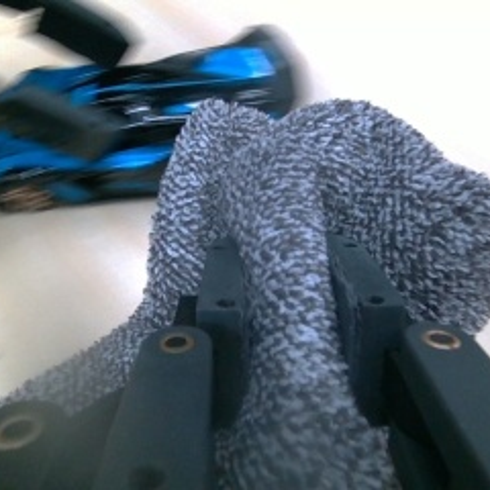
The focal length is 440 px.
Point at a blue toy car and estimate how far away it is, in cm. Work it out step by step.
Pixel: (145, 96)
Edges: (122, 65), (146, 194)
Size in the image = sqrt((146 - 122)**2 + (194 - 65)**2) = 131 px
Real size ~ 5.8 cm
Distance = focal length * real size / size in the image = 440 * 5.8 / 131 = 19.5 cm
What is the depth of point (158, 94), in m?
0.185
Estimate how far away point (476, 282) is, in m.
0.097
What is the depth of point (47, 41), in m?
0.186
